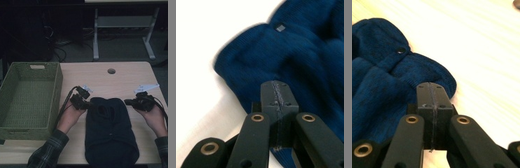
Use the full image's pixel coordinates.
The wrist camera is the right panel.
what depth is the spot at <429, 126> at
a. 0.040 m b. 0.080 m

b

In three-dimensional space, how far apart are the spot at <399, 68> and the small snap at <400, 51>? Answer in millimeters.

25 mm

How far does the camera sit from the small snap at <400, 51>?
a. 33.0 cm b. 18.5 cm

b

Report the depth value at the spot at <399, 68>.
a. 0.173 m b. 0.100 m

a

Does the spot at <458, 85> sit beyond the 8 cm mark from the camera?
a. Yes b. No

a

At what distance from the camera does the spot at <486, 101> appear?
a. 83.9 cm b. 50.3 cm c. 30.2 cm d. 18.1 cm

d

